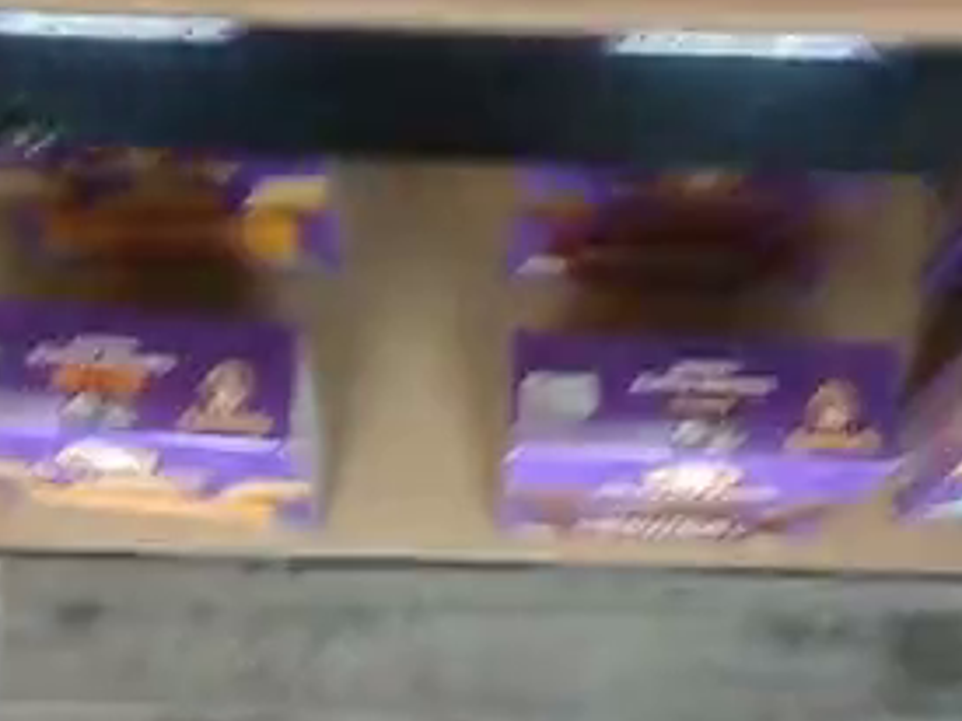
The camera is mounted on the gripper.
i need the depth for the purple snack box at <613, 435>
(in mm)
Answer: Around 746mm.
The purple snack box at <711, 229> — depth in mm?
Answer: The purple snack box at <711, 229> sits about 869mm away.
